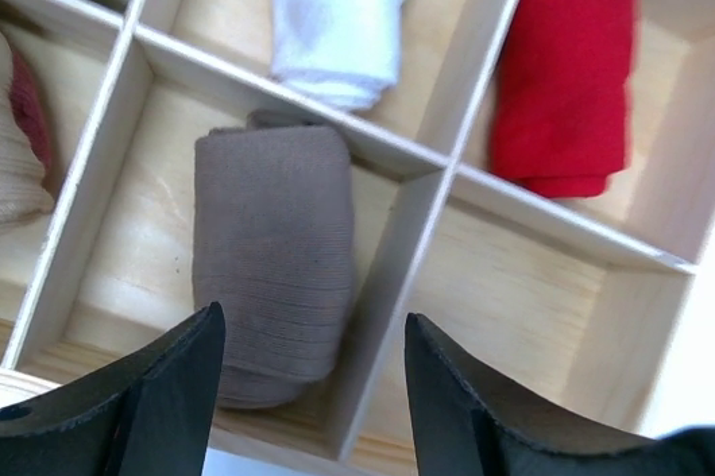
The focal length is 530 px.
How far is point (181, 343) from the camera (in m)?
0.11
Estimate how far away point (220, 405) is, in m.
0.18
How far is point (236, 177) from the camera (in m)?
0.17
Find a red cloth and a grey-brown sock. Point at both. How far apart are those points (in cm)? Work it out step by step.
Red cloth: at (557, 138), depth: about 19.7 cm
Grey-brown sock: at (273, 232), depth: about 16.8 cm
Difference in the image plane: about 10.9 cm
Depth difference = 19.7 - 16.8 = 2.9 cm
Distance = sqrt(difference in the image plane^2 + depth difference^2) = sqrt(10.9^2 + 2.9^2) = 11.3 cm
